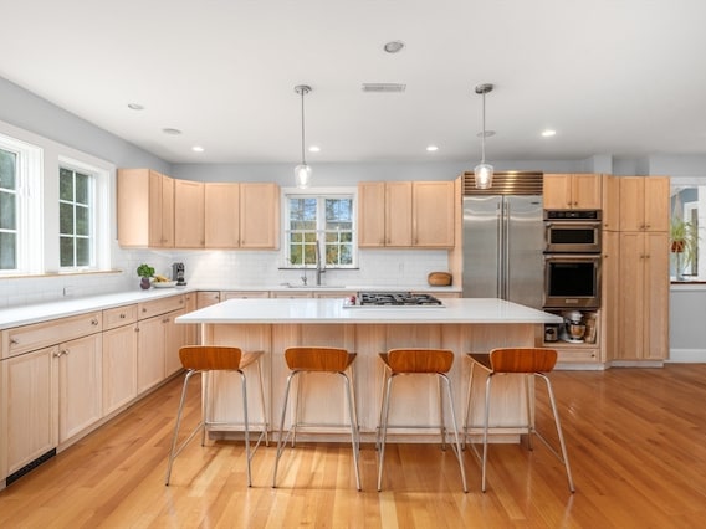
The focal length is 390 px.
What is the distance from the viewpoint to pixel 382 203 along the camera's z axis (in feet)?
16.4

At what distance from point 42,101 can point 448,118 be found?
346 cm

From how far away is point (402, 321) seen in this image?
7.59ft

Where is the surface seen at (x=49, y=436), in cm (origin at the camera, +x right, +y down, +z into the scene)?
(-192, 108, 239)

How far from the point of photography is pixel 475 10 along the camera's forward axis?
209 centimetres

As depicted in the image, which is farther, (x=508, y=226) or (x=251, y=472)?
(x=508, y=226)

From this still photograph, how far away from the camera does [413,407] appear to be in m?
2.72

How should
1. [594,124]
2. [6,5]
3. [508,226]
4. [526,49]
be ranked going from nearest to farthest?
1. [6,5]
2. [526,49]
3. [594,124]
4. [508,226]

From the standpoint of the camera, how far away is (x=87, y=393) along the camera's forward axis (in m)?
2.73

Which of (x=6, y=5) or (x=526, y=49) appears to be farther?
(x=526, y=49)

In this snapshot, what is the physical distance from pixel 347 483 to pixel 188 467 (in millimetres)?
999

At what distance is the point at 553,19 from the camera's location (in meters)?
2.18

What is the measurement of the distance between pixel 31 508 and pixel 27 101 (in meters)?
2.86

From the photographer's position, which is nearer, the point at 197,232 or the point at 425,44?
the point at 425,44

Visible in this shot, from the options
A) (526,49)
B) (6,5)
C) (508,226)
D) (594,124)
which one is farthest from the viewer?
(508,226)

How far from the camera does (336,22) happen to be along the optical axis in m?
2.17

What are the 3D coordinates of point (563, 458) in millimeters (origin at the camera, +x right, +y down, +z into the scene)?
(1266, 1172, 2421)

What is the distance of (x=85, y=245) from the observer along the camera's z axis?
12.5ft

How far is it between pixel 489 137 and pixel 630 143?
1.71 meters

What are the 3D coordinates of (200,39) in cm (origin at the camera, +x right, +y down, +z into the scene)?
(-91, -134, 230)

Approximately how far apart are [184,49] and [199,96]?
2.44ft

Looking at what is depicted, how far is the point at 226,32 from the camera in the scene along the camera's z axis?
225 cm

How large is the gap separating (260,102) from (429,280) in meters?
2.98
